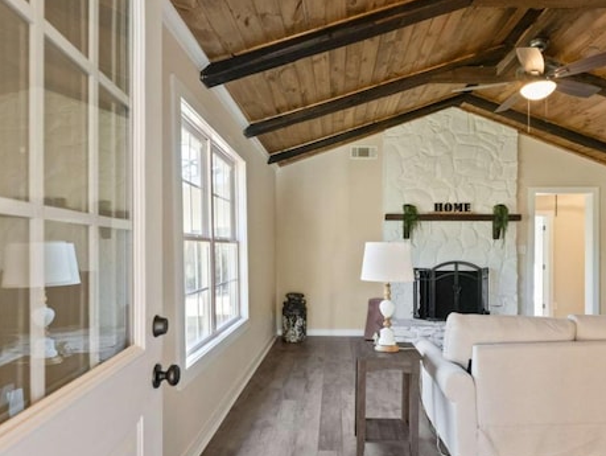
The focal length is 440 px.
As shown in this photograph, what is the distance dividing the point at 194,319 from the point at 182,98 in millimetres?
1455

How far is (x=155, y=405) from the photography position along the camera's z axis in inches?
52.2

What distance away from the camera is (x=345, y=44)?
3058 millimetres

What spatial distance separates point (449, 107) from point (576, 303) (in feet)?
13.9

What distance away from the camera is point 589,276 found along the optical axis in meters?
6.23

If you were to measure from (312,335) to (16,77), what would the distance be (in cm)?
586

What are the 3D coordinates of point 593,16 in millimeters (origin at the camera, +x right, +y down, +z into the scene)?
(2270, -1647, 3332)

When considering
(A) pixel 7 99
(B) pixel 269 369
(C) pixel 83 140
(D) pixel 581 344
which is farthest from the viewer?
(B) pixel 269 369

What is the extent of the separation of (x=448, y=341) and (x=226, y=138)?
2341 mm

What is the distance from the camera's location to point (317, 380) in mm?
4223

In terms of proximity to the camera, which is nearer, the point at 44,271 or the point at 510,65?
the point at 44,271

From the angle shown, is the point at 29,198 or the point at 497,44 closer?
the point at 29,198

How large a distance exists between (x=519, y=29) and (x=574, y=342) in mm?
2888

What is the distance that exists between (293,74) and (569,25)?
231 cm

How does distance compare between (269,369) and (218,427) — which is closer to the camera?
(218,427)

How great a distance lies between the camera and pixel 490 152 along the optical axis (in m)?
6.21

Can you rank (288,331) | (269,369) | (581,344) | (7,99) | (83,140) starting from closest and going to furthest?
(7,99) → (83,140) → (581,344) → (269,369) → (288,331)

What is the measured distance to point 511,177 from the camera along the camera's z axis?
20.2 ft

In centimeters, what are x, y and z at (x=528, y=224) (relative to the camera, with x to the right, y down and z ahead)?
(329, -5, 619)

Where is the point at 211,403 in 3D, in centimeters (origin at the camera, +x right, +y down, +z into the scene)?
(-62, 121, 304)

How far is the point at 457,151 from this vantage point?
6245 millimetres

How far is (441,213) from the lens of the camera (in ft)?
20.2

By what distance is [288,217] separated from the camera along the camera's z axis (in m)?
6.46
